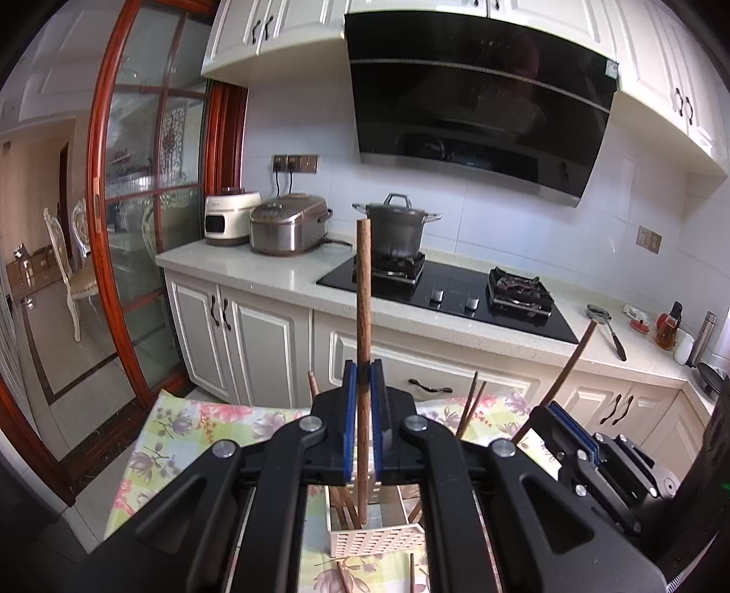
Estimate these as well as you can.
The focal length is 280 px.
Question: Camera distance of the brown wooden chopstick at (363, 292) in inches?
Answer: 4.7in

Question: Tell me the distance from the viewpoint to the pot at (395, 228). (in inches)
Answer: 33.0in

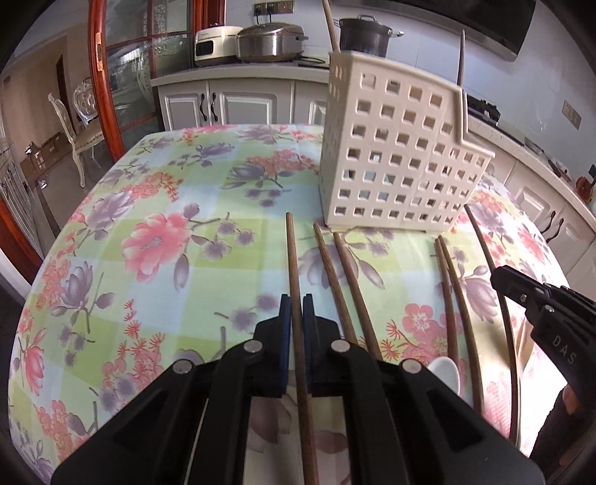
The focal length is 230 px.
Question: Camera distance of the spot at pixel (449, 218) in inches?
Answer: 7.8in

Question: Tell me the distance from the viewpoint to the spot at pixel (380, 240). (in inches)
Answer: 8.0in

